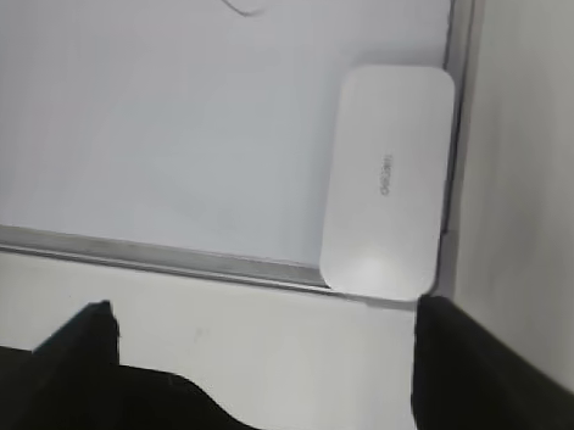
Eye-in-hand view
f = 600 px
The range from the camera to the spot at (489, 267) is 345 millimeters.
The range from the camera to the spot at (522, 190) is 347 millimeters.
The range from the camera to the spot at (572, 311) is 335 millimeters.
